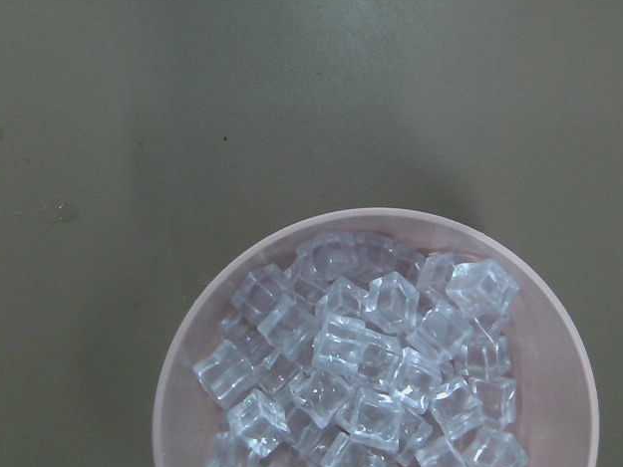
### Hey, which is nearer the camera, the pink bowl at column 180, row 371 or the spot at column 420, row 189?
the pink bowl at column 180, row 371

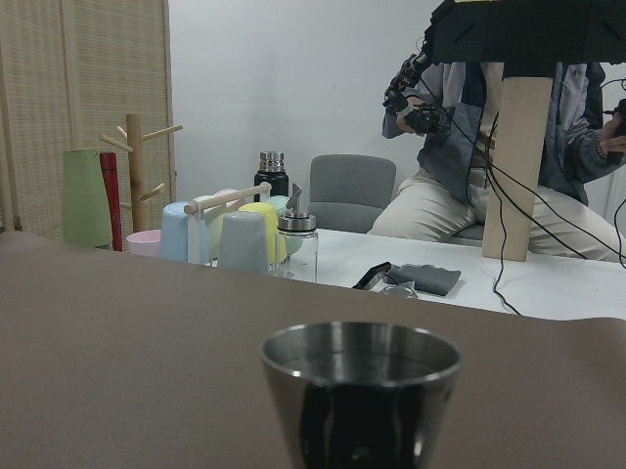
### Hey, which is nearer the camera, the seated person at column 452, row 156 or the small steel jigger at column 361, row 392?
the small steel jigger

